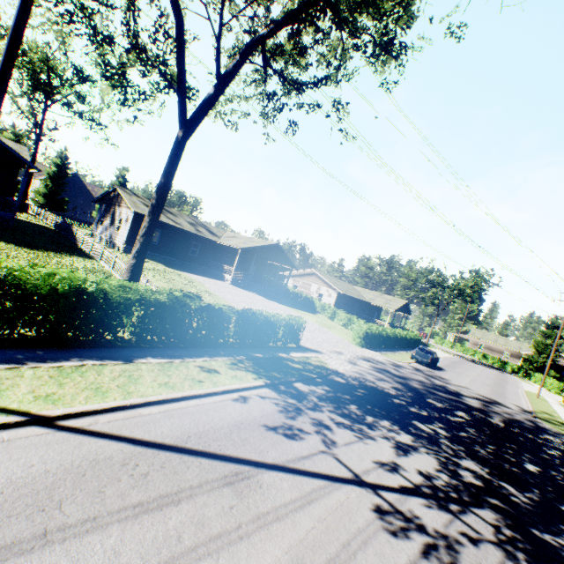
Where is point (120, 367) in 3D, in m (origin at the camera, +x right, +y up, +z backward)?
(-4.61, -2.45, -8.03)

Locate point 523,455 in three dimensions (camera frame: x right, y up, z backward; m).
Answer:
(10.07, -7.21, -11.74)

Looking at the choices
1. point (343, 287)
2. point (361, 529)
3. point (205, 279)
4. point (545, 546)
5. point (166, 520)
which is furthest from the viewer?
point (343, 287)

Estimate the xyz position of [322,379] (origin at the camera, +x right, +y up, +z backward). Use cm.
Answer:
(189, -458, -1327)

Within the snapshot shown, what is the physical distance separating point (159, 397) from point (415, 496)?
6.64 m

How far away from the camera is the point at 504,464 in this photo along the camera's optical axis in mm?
10141

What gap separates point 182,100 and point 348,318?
3110 centimetres

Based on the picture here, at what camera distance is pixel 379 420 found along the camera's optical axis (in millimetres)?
10508

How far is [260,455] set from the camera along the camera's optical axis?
6375 mm

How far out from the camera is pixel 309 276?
4506 centimetres

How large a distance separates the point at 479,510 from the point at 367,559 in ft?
14.2

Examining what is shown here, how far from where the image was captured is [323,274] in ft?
150

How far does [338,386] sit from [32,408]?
35.7 feet

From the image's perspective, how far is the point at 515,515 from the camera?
7270mm

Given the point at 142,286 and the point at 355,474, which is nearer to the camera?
the point at 355,474

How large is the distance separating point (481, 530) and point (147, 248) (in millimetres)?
13429

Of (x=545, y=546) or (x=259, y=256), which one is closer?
(x=545, y=546)

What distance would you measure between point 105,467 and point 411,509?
20.6ft

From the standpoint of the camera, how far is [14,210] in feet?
62.4

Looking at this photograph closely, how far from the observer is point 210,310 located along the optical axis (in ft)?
39.7

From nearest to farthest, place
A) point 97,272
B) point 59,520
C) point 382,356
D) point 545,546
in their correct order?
point 59,520
point 545,546
point 97,272
point 382,356

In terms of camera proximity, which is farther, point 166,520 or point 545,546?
point 545,546

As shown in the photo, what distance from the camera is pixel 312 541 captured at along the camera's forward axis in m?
4.63
